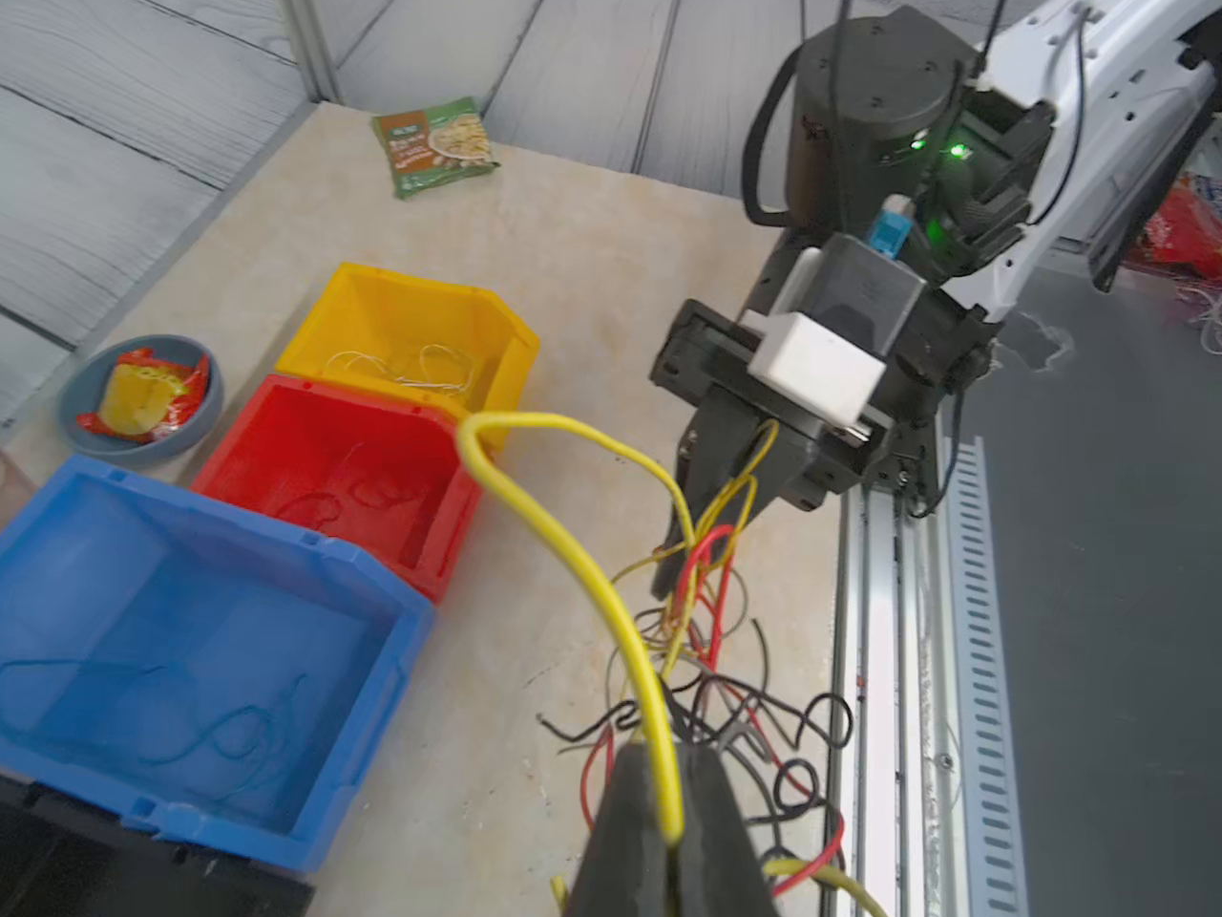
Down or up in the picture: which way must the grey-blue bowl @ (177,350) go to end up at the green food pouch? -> up
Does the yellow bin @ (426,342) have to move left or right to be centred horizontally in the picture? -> right
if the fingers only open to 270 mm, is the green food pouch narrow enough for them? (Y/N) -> Y
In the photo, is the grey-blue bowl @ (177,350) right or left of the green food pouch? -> left
